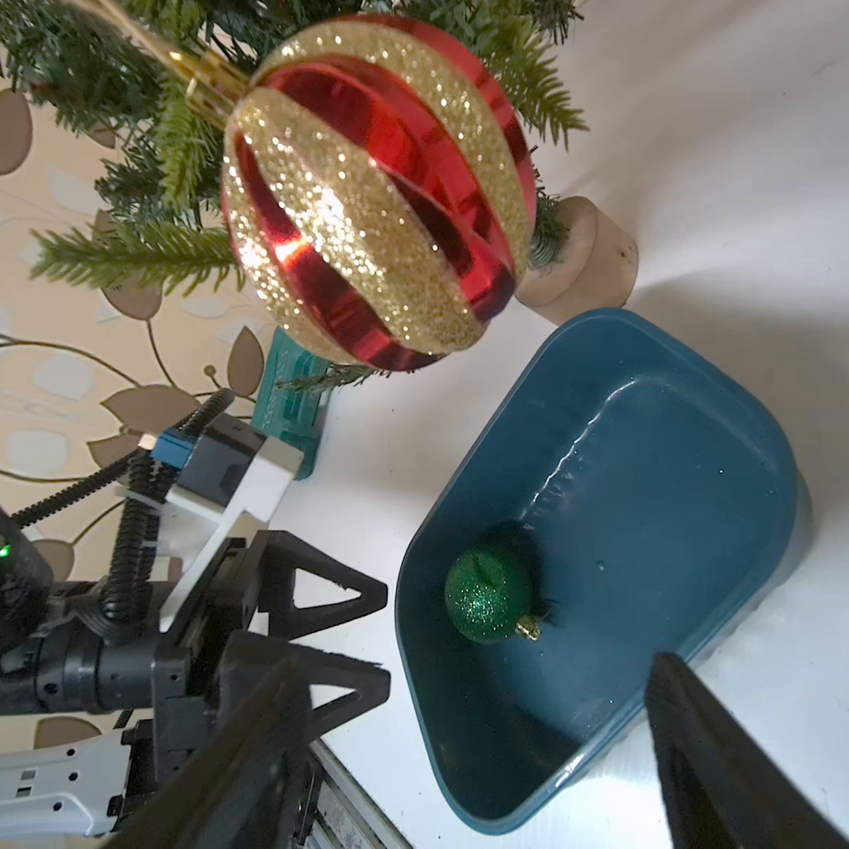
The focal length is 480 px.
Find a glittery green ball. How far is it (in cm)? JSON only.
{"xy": [487, 593], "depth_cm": 30.6}
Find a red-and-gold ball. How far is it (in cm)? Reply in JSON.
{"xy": [379, 192], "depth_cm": 9.0}
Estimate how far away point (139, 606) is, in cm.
23.3
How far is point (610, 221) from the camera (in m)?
0.321
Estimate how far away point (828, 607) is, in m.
0.204
